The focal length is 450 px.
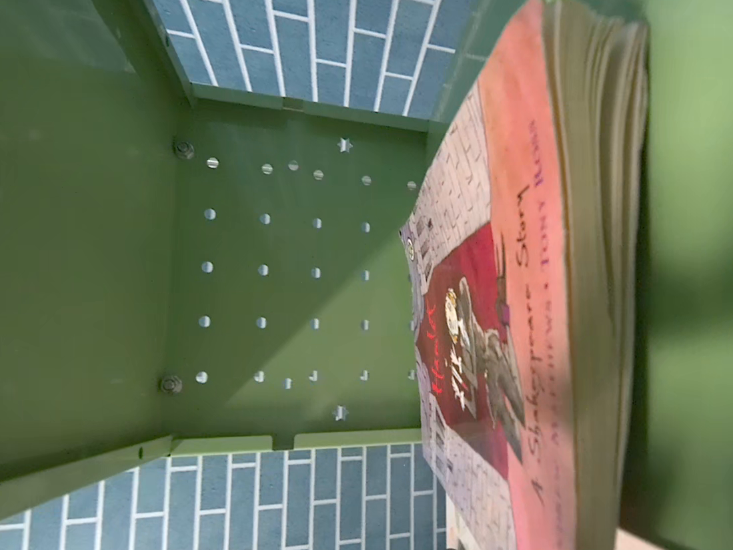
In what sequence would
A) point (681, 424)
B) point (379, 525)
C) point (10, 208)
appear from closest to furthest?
point (681, 424) → point (10, 208) → point (379, 525)

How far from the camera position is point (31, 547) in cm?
71.8

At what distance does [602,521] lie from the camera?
72mm

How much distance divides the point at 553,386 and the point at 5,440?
161mm

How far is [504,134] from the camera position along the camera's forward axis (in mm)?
101

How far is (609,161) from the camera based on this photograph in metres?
0.079

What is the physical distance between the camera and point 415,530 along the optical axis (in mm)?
747

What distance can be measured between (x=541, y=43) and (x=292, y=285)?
0.237m

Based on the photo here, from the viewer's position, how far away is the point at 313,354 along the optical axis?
292mm

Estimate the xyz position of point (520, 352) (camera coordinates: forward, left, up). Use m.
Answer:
(0.096, -0.035, -0.016)

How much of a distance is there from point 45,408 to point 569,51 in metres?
0.190

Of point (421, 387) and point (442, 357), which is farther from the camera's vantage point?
point (421, 387)

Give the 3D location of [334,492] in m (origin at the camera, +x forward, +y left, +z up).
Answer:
(0.754, 0.048, -0.340)

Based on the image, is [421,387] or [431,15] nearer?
[421,387]

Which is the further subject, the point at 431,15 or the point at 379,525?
the point at 379,525

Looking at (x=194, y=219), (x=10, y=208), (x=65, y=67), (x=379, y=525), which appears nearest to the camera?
(x=10, y=208)

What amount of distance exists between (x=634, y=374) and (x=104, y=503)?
0.830m

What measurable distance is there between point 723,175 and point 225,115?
0.984 feet

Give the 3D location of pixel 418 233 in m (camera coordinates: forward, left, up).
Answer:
(0.216, -0.026, 0.018)

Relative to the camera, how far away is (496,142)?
0.106 metres

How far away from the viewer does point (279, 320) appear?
295mm

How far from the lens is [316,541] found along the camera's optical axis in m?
0.737
